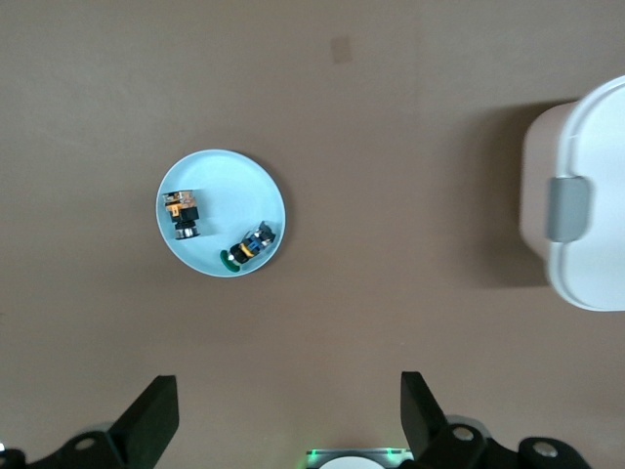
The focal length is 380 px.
Along the approach vector, what's the offset from the TCP to the light blue plate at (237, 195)? Roughly is fine.
387 millimeters

quick check: the light blue plate left or right of the tool tip
left

Which direction, up or down in its own view, must the hand go to point right at the light blue plate?
up

